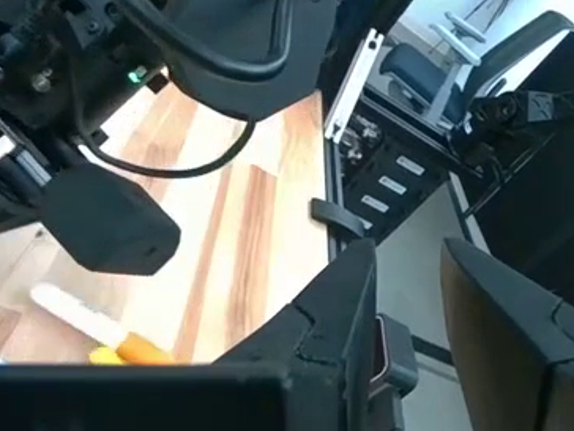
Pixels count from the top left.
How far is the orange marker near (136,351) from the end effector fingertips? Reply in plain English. Distance is 8 inches.
